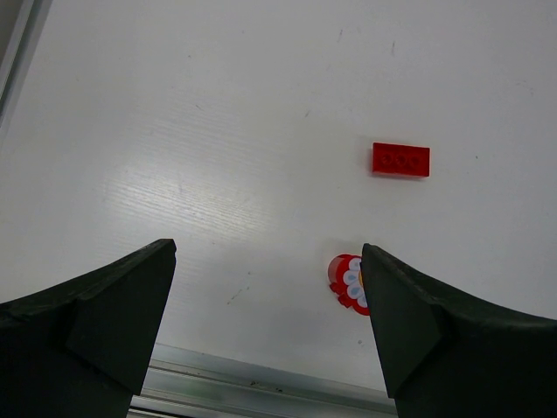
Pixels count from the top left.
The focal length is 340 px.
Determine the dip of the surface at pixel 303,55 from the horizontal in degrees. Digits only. 0
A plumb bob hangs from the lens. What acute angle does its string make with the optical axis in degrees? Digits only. 8
